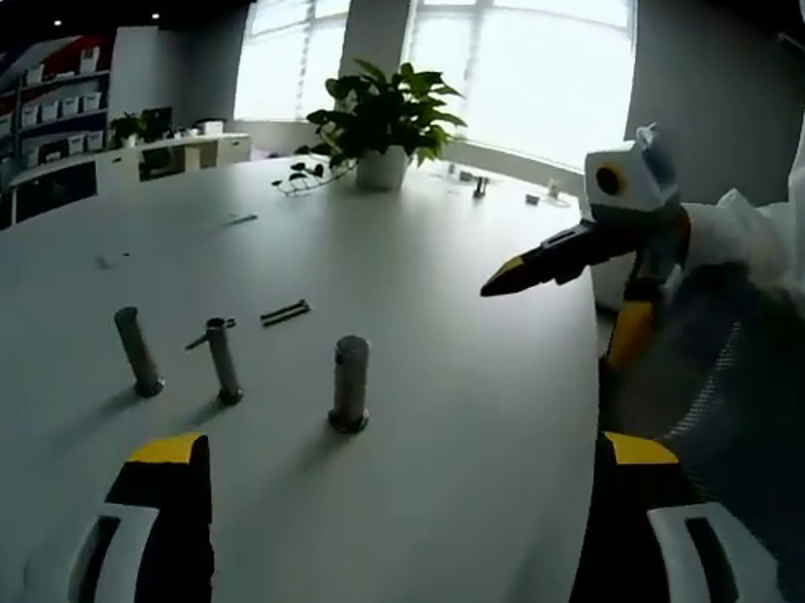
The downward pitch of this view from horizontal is 29 deg.
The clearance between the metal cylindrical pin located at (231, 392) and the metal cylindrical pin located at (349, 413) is 6.4cm.
